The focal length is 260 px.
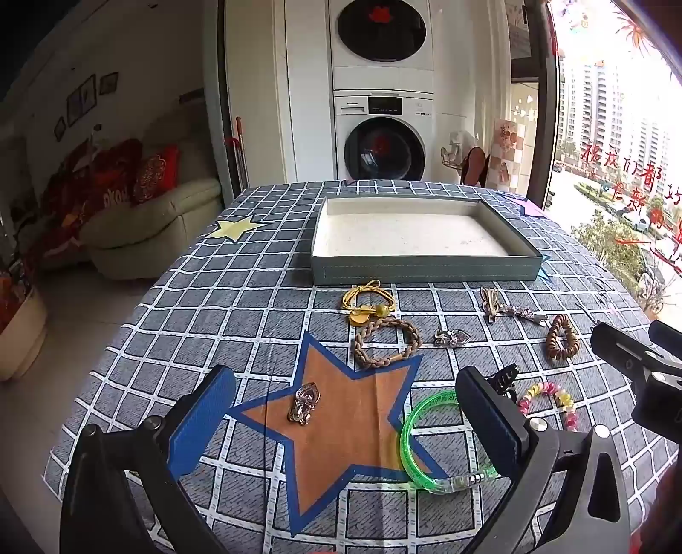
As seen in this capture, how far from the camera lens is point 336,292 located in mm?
280

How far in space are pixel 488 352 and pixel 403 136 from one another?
1.356m

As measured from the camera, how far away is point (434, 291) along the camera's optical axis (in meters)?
0.273

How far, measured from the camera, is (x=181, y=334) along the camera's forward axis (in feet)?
0.775

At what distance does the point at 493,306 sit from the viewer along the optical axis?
240 mm

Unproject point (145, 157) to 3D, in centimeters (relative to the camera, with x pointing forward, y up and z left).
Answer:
(130.4, 96.0, 142.3)

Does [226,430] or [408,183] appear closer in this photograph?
[226,430]

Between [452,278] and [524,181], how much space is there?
4.346 feet

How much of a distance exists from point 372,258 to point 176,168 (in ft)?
5.497

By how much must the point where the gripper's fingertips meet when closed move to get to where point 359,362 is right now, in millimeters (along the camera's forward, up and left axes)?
(78, -23, -13)

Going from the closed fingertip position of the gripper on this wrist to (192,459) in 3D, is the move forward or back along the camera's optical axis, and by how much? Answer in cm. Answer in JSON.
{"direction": "back", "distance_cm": 6.9}

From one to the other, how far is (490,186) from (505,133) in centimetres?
29.3

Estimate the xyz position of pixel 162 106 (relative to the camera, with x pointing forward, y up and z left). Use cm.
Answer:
(144.8, 162.0, 158.4)

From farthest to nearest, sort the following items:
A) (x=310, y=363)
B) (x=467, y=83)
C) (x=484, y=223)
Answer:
(x=467, y=83) → (x=484, y=223) → (x=310, y=363)

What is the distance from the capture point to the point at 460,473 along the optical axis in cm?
12.8

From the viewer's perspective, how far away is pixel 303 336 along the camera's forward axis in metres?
0.231

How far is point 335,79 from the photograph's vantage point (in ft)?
3.750

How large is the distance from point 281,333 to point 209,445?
0.396 ft

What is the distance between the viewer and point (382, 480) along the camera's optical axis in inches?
5.18

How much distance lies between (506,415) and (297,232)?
386 mm

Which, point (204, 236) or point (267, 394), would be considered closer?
point (267, 394)

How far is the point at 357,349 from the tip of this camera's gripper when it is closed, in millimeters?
82

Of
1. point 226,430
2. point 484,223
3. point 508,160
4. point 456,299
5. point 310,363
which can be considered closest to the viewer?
point 226,430

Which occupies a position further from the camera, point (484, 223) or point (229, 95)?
point (229, 95)

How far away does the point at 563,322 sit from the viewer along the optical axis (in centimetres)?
20.3

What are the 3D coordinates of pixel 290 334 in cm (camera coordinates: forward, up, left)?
(23.4, -3.9, 4.9)

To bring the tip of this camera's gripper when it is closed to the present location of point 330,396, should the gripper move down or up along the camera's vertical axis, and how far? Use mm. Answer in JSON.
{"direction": "down", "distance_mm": 43}
